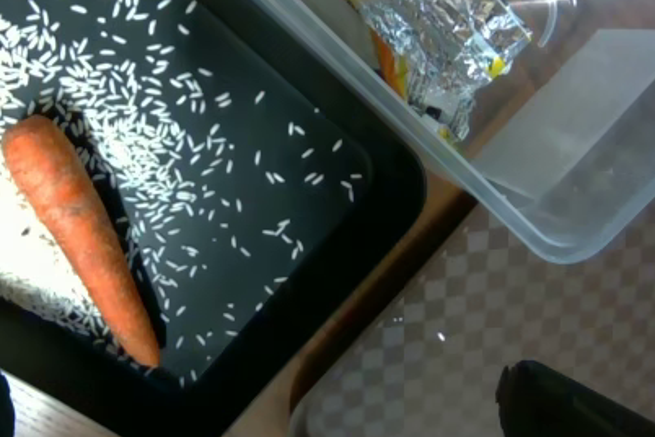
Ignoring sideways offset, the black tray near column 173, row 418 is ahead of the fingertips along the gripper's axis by 13 cm.
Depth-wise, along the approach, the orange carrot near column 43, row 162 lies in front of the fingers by 13 cm.
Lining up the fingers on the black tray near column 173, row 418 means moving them 4 cm to the left and 15 cm down.
